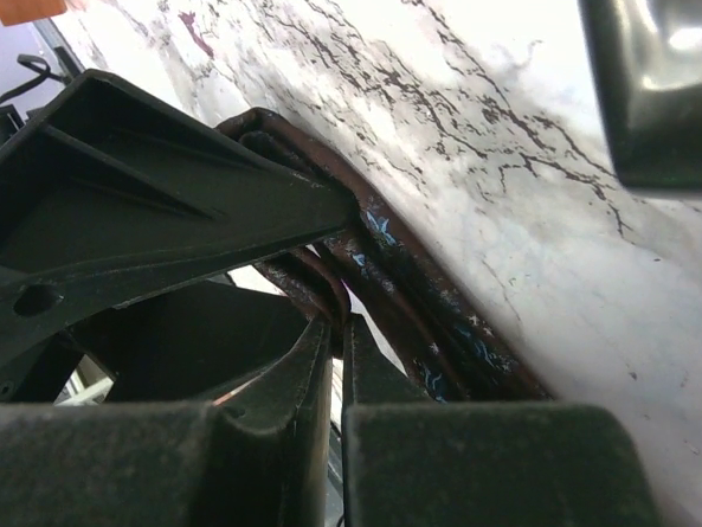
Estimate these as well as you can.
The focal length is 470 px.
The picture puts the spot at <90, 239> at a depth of 115 mm.
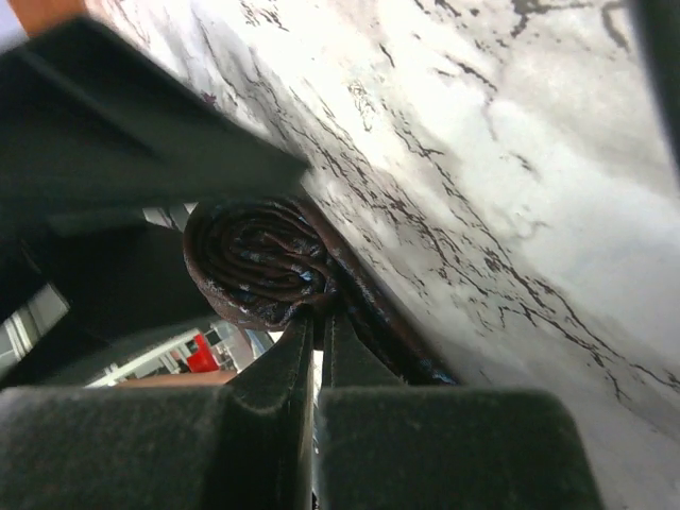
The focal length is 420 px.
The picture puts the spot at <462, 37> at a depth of 62 mm.
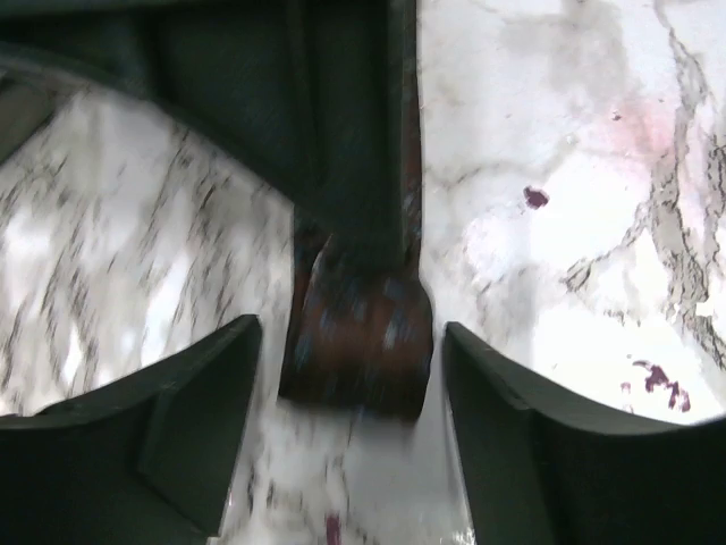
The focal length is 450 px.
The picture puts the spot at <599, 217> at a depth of 169 mm.
